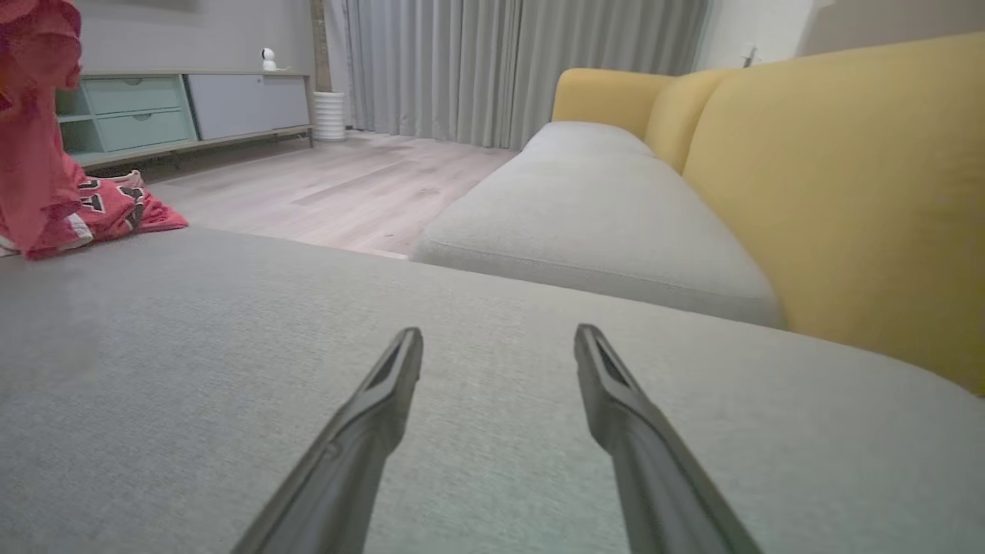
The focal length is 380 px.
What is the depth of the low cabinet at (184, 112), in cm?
178.3
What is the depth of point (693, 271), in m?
0.528
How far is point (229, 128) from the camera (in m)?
2.134
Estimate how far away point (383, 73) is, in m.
3.538
